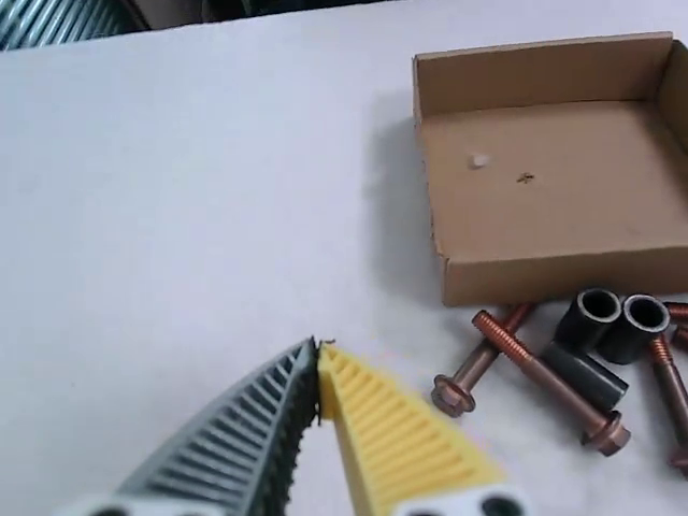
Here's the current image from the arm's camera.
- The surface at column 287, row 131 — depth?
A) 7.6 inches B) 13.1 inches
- B) 13.1 inches
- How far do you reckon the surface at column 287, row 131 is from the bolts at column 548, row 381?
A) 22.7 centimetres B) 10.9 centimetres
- A) 22.7 centimetres
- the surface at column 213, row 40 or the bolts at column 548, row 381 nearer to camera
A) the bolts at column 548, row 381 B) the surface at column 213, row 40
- A) the bolts at column 548, row 381
